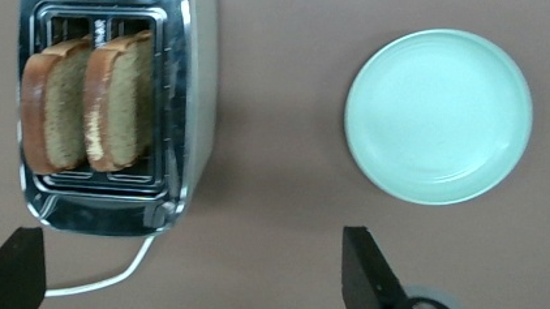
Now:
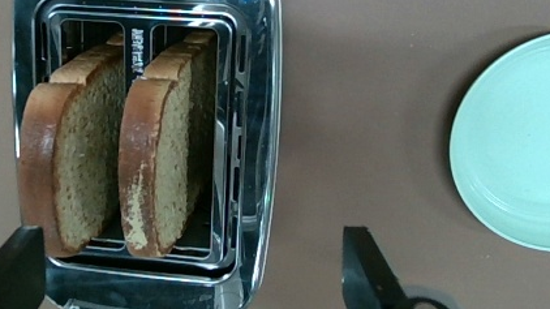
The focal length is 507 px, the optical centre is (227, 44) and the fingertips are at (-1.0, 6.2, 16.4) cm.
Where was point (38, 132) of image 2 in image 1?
[32, 82]
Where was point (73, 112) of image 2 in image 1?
[56, 72]
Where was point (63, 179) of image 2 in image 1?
[48, 114]
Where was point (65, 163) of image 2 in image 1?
[50, 104]
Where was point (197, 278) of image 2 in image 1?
[141, 198]
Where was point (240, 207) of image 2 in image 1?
[170, 142]
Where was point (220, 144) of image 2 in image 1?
[155, 97]
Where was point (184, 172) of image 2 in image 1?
[133, 120]
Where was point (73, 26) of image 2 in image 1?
[59, 23]
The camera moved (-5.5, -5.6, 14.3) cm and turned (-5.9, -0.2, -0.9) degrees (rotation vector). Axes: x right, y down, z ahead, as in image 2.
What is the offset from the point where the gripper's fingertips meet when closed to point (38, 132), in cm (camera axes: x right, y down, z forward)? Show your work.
In image 1: (32, 82)
Lens distortion: small
Corrected for the turn = (32, 82) rotated by (5.9, 0.2, 0.9) degrees = (34, 27)
Parallax in y = 27 - 132 = -105 px
Pixels from centre = 27 - 44 = -17 px
Depth = (focal length * move down - pixels from centre * move ahead) / parallax = (507 * (-5.6) - (-17) * 14.3) / (-105) = (-2839.2 - (-243.1)) / (-105) = -2596.1 / (-105) = 24.7 cm
Right of the camera = (x - centre x) * depth / focal length = (38 - 227) * 24.7 / 507 = -9.2 cm
Down from the camera = (y - centre y) * depth / focal length = (132 - 44) * 24.7 / 507 = 4.3 cm
Offset = (right, down, depth) - fingertips = (-9.2, 4.3, 24.7) - (-1.0, 6.2, 16.4) = (-8.2, -1.9, 8.3) cm
Between the fingers? no
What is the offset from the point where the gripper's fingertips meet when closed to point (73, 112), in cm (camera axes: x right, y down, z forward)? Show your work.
In image 1: (56, 72)
Lens distortion: small
Corrected for the turn = (56, 72) rotated by (5.9, 0.2, 0.9) degrees = (58, 17)
Parallax in y = 17 - 112 = -95 px
Pixels from centre = 17 - 44 = -27 px
Depth = (focal length * move down - pixels from centre * move ahead) / parallax = (507 * (-5.6) - (-27) * 14.3) / (-95) = (-2839.2 - (-386.1)) / (-95) = -2453.1 / (-95) = 25.8 cm
Right of the camera = (x - centre x) * depth / focal length = (73 - 227) * 25.8 / 507 = -7.8 cm
Down from the camera = (y - centre y) * depth / focal length = (112 - 44) * 25.8 / 507 = 3.5 cm
Offset = (right, down, depth) - fingertips = (-7.8, 3.5, 25.8) - (-1.0, 6.2, 16.4) = (-6.8, -2.7, 9.4) cm
Between the fingers? no
